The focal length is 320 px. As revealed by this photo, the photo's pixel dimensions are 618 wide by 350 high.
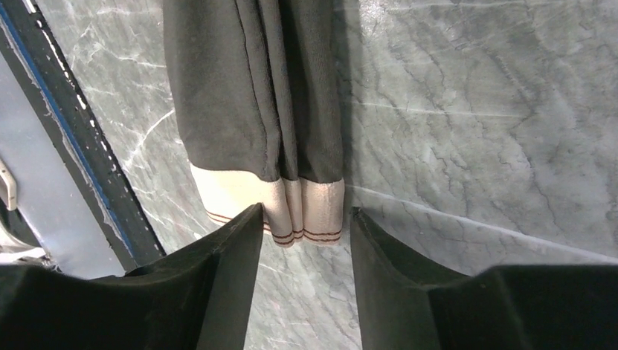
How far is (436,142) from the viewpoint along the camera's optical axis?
0.387 ft

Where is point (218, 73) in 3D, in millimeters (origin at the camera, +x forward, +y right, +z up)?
(141, -39, 44)

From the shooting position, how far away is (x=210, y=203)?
0.576ft

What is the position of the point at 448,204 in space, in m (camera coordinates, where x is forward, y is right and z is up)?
(0.125, 0.055, -0.012)

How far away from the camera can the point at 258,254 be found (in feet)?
0.457

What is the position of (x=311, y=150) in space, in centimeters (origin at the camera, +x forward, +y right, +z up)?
(13.6, 0.1, 1.0)

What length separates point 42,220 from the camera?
22.38 inches

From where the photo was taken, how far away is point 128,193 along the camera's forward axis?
302 mm

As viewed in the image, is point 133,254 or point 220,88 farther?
point 133,254

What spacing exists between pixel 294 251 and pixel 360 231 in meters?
0.089

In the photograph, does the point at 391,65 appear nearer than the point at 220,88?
Yes

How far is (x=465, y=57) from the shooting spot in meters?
0.102

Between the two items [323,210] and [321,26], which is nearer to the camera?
[321,26]

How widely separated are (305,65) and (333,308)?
141 millimetres

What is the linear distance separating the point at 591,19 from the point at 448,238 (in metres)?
0.084

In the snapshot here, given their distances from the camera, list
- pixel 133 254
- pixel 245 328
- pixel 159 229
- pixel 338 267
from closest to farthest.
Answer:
pixel 245 328 < pixel 338 267 < pixel 159 229 < pixel 133 254

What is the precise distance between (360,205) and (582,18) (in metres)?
0.100

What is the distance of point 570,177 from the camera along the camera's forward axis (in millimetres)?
98

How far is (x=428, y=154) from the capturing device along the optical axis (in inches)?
4.78

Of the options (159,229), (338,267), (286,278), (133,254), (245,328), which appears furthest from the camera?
(133,254)

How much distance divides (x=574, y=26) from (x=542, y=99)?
2.0cm

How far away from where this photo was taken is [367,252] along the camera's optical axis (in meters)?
0.095

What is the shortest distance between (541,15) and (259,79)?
0.309ft
